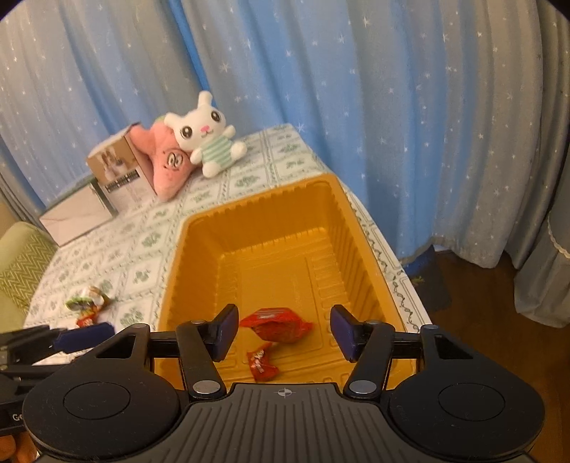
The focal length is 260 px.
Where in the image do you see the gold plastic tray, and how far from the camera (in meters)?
(360, 249), 0.236 meters

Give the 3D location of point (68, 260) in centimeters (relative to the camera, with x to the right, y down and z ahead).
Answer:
(-57.3, 3.7, 54.2)

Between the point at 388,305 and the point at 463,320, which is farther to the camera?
the point at 463,320

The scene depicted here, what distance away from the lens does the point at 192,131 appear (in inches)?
20.08

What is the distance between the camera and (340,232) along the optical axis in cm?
29.2

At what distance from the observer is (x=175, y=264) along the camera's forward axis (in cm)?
29.9

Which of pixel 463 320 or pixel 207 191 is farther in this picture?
pixel 463 320

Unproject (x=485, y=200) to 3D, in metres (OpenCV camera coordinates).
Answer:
(0.778, -0.179, 0.802)

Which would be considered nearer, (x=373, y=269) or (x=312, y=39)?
(x=373, y=269)

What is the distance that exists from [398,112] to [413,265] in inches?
28.17

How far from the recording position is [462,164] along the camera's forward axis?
788mm

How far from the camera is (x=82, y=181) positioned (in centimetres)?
57.8

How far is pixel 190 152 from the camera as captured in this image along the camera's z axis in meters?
0.577

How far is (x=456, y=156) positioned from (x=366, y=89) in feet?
1.387

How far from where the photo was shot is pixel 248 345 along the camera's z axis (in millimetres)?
271

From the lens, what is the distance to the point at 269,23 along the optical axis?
535 millimetres

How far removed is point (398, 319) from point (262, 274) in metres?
0.195

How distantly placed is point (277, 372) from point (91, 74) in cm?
109.7
